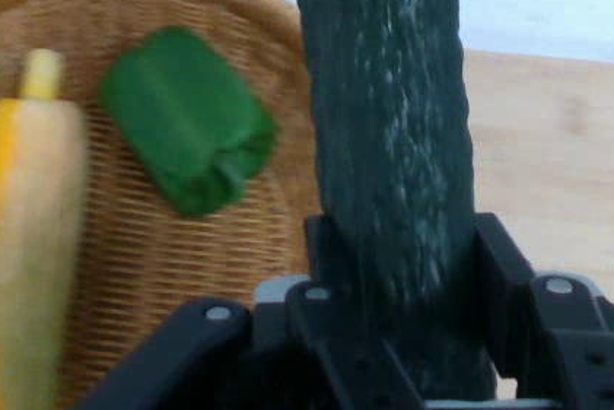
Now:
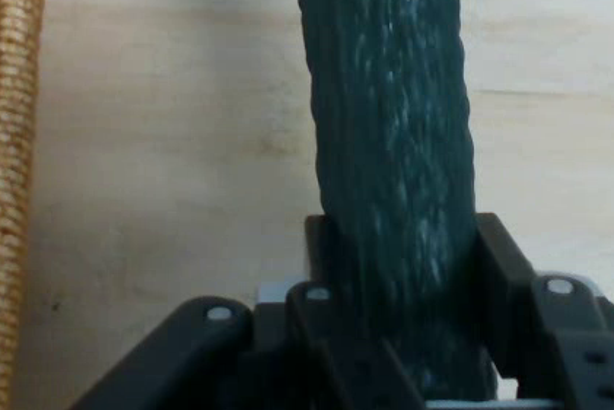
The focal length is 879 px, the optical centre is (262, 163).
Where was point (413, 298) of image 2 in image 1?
moved
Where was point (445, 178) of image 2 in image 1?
moved
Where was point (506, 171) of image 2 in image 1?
out of view
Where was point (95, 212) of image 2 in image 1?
hidden
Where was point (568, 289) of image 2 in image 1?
on the gripper
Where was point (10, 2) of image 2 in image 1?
hidden
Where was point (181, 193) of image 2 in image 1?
hidden
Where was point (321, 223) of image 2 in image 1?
on the gripper
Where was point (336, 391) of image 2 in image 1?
on the gripper
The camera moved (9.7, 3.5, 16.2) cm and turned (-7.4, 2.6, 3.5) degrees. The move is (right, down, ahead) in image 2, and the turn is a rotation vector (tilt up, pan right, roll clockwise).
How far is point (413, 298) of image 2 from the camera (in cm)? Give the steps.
Match in image 1: it moved, so can't triangulate
Depth by eye ≈ 17.1 cm
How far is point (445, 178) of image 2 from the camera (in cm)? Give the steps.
Match in image 1: it moved, so can't triangulate
Depth by eye ≈ 17.3 cm
